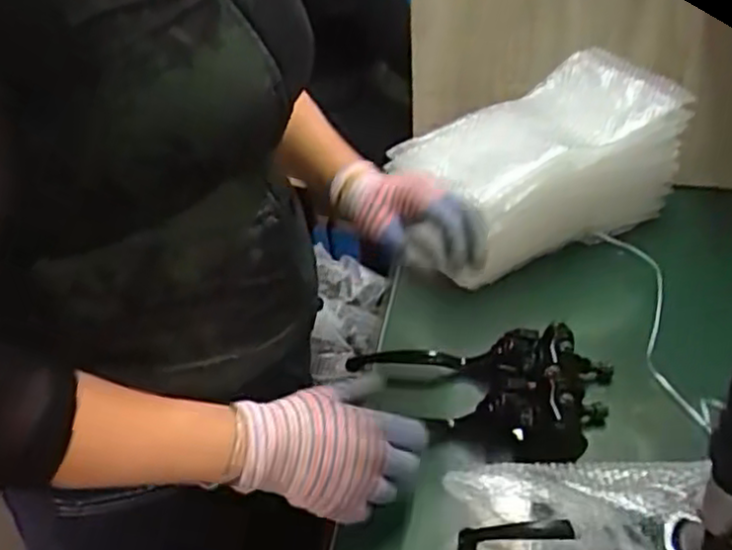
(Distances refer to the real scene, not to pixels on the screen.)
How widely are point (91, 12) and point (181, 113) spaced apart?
0.231 feet

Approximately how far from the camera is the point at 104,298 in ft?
1.555

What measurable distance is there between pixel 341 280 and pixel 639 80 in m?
0.616

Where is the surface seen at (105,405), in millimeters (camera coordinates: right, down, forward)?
(-161, 80, 446)

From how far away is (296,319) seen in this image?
591 mm

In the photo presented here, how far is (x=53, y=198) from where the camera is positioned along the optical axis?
399 mm

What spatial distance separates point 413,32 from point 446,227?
1.251 meters

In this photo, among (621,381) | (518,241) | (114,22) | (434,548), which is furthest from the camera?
(621,381)

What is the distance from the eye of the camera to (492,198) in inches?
32.53

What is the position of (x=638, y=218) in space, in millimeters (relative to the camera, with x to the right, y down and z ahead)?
(383, -80, 1014)

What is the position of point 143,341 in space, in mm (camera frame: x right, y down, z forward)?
(-153, 46, 496)

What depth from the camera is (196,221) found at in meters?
0.508

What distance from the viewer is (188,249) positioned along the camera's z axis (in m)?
0.508

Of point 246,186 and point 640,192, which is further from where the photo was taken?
point 640,192

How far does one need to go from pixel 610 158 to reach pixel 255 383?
0.556 metres

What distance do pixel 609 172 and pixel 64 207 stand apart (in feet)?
2.277

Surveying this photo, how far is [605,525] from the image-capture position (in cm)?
54.3

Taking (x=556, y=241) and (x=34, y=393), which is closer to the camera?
(x=34, y=393)

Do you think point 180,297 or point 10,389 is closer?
point 10,389

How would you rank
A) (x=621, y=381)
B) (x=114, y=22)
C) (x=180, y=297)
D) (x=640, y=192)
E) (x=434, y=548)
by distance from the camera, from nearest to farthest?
(x=114, y=22) < (x=180, y=297) < (x=434, y=548) < (x=640, y=192) < (x=621, y=381)

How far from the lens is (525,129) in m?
0.923

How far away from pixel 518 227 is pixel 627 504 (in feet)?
1.299

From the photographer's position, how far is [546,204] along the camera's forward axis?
0.862m
